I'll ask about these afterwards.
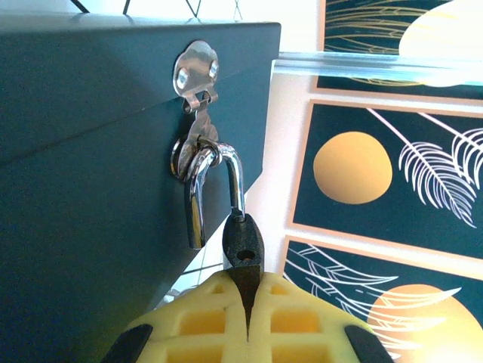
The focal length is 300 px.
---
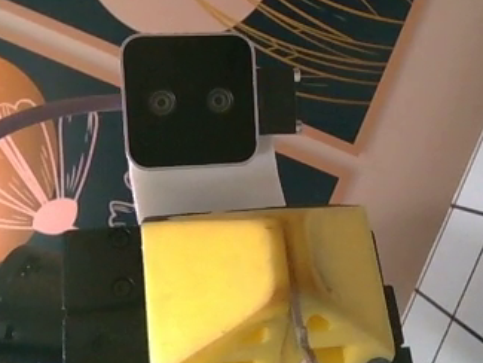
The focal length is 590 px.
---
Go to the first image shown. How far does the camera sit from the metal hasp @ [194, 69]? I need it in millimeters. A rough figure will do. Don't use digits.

eighty-five millimetres

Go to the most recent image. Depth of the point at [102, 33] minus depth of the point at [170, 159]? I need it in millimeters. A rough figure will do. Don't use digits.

four hundred ninety-seven millimetres

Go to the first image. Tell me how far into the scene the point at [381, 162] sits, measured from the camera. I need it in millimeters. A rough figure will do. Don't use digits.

six hundred ninety-four millimetres

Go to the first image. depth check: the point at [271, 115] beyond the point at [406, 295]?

yes

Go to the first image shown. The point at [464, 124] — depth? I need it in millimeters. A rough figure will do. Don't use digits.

six hundred sixty-three millimetres

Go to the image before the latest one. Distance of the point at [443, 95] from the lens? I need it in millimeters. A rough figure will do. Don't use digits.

six hundred eighty-five millimetres

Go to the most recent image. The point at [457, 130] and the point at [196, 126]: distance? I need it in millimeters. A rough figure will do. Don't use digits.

five hundred seventy-one millimetres

